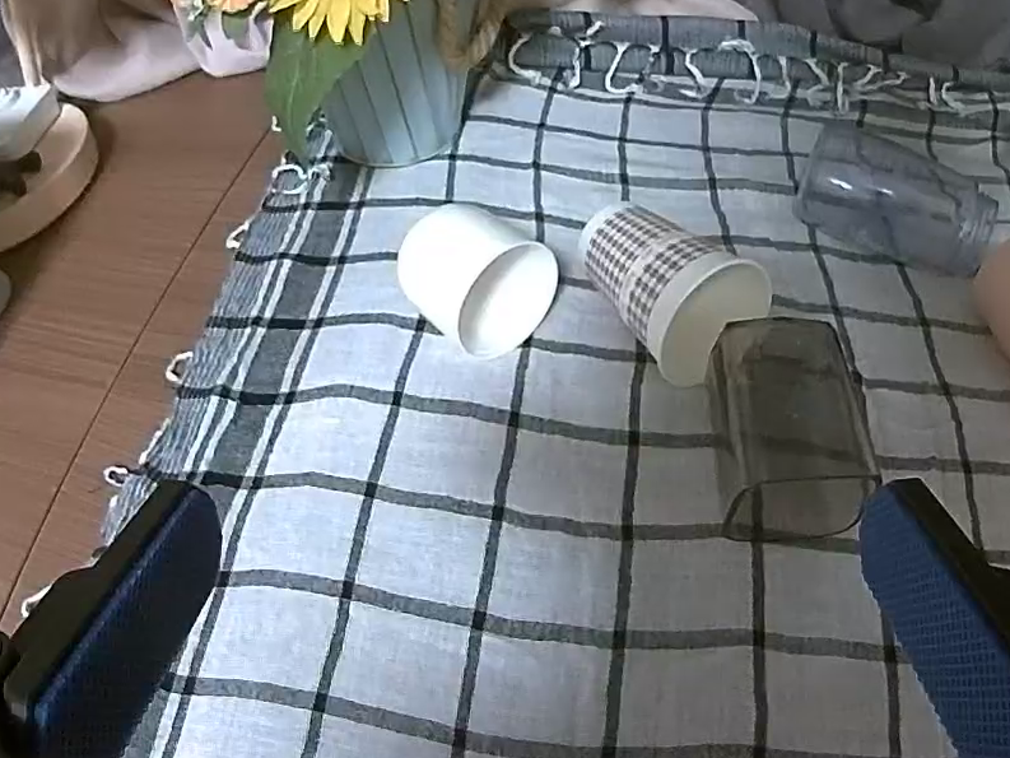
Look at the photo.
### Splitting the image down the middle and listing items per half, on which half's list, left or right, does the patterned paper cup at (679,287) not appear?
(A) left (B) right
(A)

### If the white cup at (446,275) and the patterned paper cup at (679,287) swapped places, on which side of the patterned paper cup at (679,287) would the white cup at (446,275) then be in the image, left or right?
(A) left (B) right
(B)

